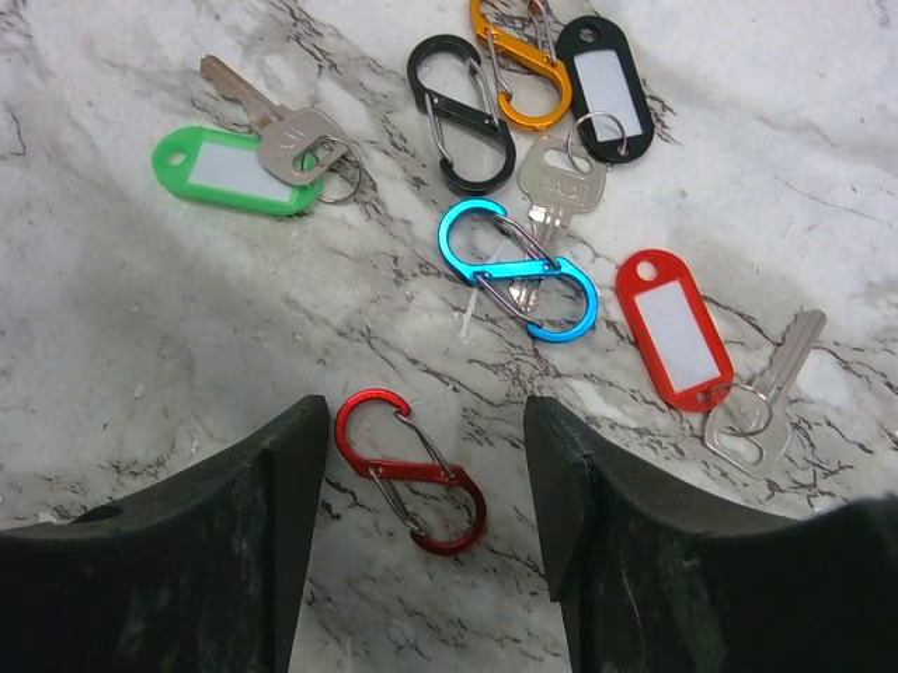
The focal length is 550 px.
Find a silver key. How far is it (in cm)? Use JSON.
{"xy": [288, 132], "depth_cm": 16.0}
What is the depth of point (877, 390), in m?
0.159
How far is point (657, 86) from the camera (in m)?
0.169
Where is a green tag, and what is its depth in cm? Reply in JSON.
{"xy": [204, 164], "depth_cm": 15.9}
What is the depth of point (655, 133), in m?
0.167
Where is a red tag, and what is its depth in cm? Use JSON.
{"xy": [665, 311], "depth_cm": 15.8}
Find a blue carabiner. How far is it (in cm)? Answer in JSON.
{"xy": [481, 274], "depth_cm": 15.5}
